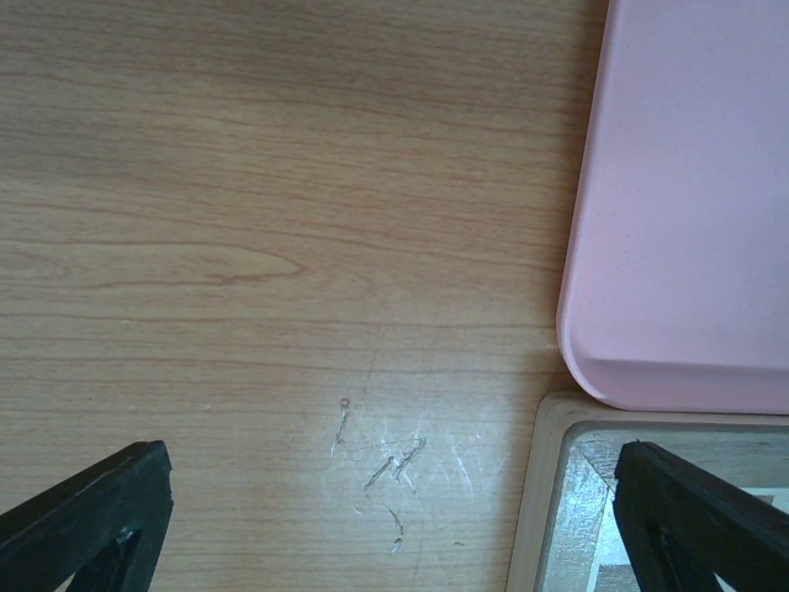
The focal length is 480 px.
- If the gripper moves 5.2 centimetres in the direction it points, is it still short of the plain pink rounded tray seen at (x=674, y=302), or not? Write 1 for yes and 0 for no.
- 1
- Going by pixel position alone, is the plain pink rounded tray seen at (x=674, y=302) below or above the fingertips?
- above
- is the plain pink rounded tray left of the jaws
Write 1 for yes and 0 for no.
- 0
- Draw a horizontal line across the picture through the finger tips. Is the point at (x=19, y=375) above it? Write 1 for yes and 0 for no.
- 1
